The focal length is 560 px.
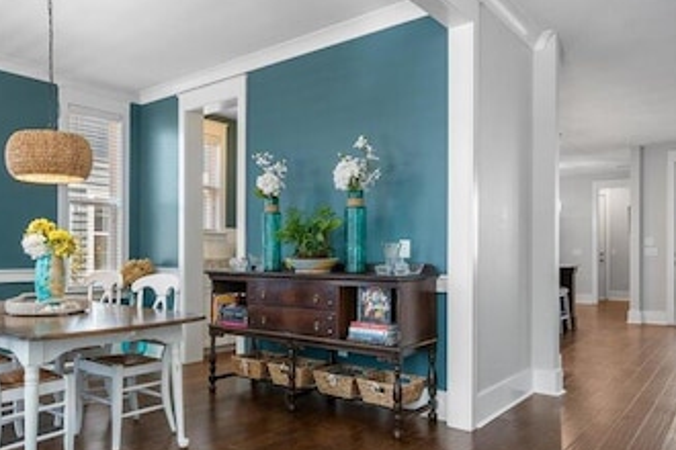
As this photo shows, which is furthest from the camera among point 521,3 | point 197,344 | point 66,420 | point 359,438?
point 197,344

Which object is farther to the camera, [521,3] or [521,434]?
[521,3]

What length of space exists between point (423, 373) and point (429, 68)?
197 cm

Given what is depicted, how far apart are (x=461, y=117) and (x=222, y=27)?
186 centimetres

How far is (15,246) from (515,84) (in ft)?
13.8

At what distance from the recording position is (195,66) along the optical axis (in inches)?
195

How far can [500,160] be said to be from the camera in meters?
3.89

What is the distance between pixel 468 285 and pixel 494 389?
0.79 meters

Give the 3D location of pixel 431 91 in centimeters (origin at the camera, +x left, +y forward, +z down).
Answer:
(-57, 374, -85)

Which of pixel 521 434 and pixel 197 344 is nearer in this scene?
pixel 521 434

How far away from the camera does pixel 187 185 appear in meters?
5.24

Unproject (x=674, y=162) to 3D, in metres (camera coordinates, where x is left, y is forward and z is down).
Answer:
(-4.77, 8.71, -0.86)

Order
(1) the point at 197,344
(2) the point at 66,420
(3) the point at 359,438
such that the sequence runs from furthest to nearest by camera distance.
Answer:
(1) the point at 197,344 → (3) the point at 359,438 → (2) the point at 66,420

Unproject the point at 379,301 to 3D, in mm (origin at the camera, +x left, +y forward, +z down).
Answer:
(-235, 3407, 471)

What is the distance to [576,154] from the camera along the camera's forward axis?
9.49 m

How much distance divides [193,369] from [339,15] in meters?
3.16

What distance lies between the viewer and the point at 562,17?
4.16 m

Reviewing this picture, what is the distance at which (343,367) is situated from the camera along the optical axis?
12.6 ft

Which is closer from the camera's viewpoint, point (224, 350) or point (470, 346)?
point (470, 346)

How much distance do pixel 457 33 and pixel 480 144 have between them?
0.67 metres

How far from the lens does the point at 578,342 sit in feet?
22.4

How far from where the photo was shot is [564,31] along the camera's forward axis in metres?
4.41

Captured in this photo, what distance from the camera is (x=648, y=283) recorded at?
877 centimetres
